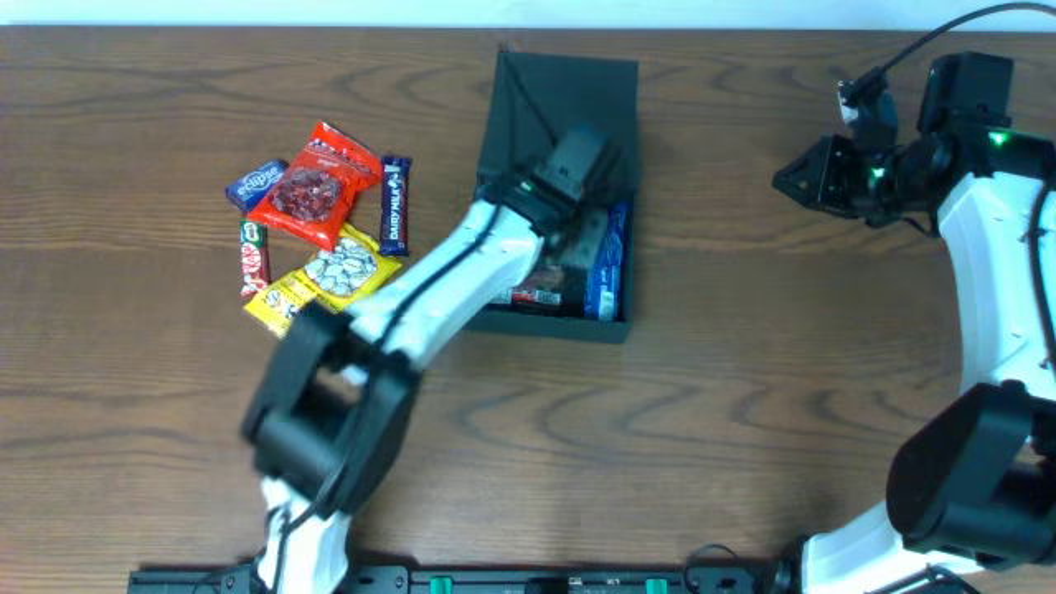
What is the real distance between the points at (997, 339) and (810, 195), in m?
0.266
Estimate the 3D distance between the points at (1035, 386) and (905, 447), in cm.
9.5
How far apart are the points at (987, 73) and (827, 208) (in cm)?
16.7
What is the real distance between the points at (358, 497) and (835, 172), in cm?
50.8
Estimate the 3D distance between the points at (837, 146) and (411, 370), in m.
0.460
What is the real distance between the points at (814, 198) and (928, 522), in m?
0.326
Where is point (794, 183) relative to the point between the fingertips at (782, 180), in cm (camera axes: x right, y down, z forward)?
1.0, 0.4, -0.7
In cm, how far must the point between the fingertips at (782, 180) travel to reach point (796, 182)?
1.4
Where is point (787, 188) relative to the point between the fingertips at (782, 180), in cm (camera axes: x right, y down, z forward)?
-0.4, 1.3, -2.8
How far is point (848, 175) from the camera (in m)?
0.692
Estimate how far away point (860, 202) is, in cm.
69.2
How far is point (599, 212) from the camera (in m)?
0.788
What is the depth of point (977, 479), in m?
0.442
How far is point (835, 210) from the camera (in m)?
0.712
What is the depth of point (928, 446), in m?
0.475
